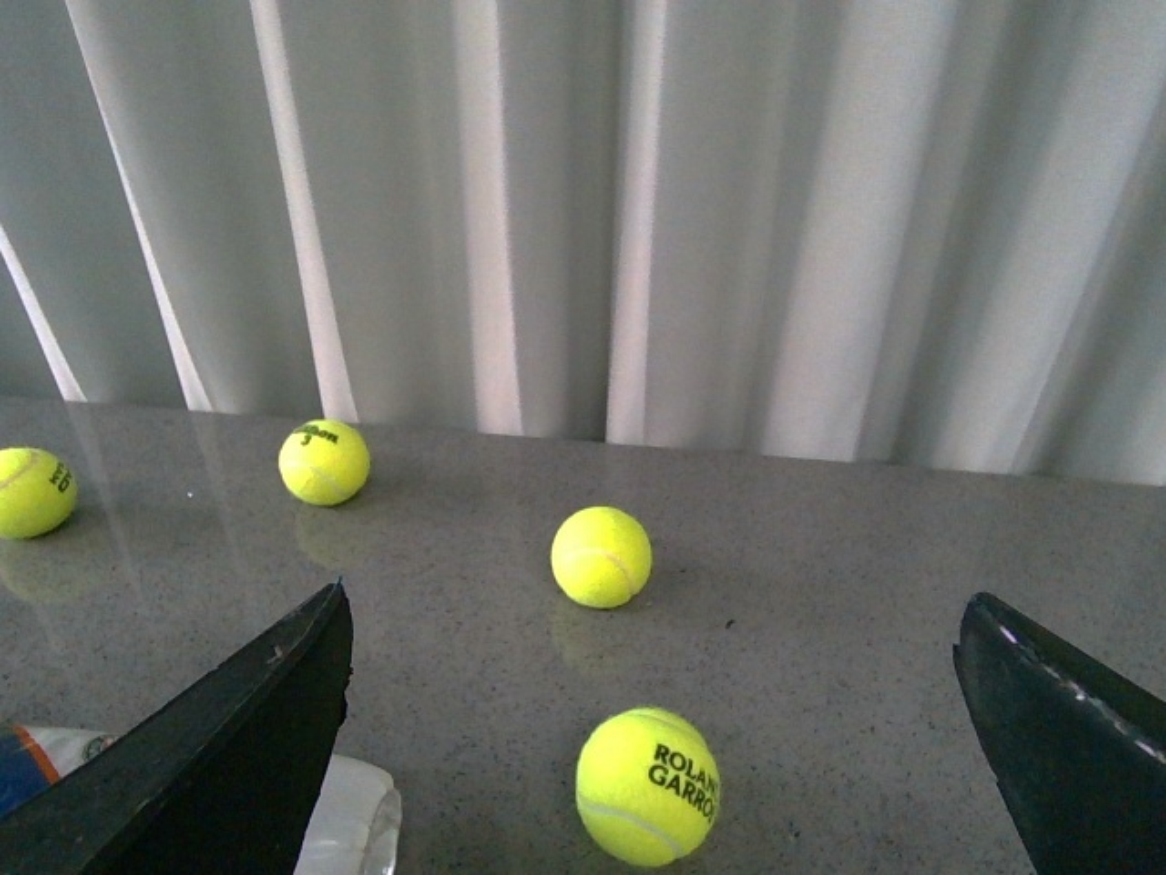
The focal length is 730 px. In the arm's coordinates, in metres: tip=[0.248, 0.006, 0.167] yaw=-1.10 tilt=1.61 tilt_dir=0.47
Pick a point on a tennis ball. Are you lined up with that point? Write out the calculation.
Tennis ball: at (645, 779)
Going straight down, the gripper lands: below the image
Offset right in the image ≈ 0.014 m
Offset up in the image ≈ 0.130 m
Image right, in the arm's axes = (cos(yaw), sin(yaw)) = (cos(-1.10), sin(-1.10)) = (0.454, -0.891)
Image up, in the arm's axes = (-sin(yaw), cos(yaw)) = (0.891, 0.454)
Move = offset right × image right + offset up × image up = 0.014 × (0.454, -0.891) + 0.130 × (0.891, 0.454) = (0.122, 0.047) m
Target = tip + move = (0.248, 0.006) + (0.122, 0.047) = (0.370, 0.053) m
Length of the move = √(0.122² + 0.047²) = 0.131 m
Lined up (within 0.02 m)? 0.131 ≥ 0.02, so no
